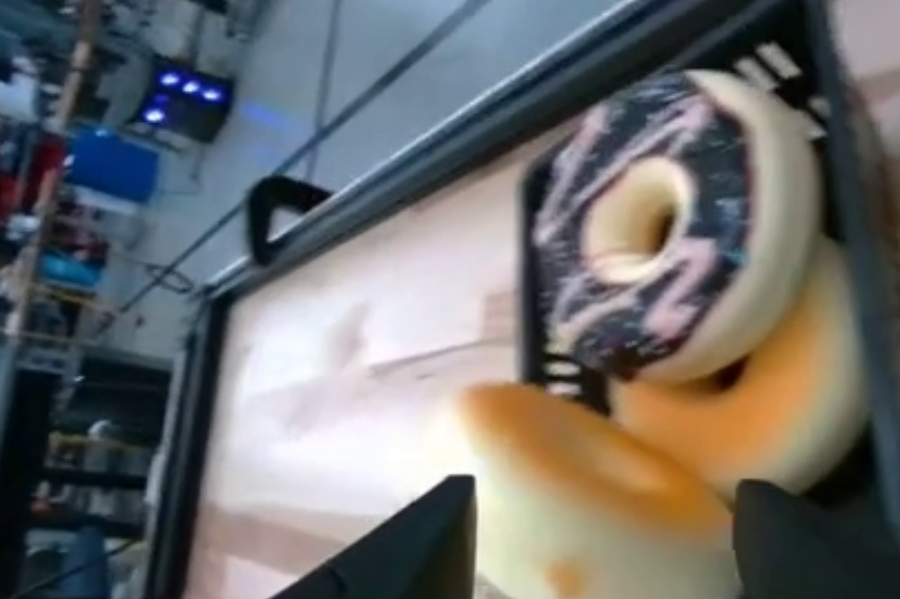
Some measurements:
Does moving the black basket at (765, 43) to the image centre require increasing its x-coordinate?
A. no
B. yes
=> A
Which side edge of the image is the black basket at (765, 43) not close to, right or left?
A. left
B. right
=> A
